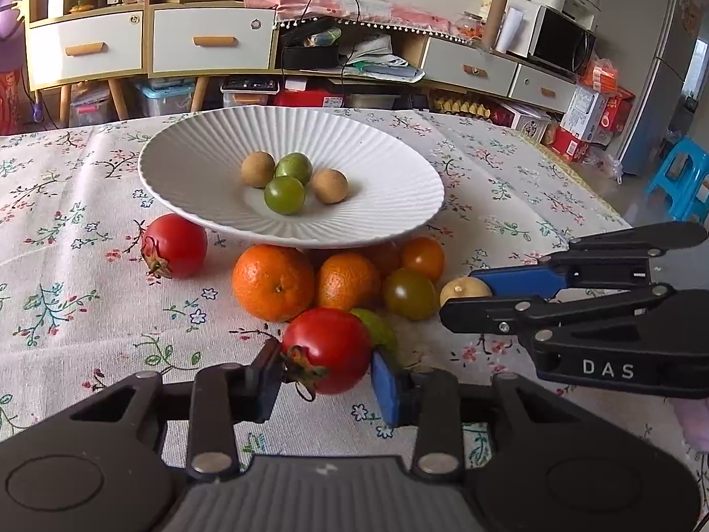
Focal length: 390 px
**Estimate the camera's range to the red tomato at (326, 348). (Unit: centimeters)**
14.1 centimeters

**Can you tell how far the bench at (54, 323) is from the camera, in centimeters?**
17.3 centimeters

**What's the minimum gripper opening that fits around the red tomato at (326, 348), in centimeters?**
3.5 centimeters

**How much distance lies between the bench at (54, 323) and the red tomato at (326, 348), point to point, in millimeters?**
154 millimeters

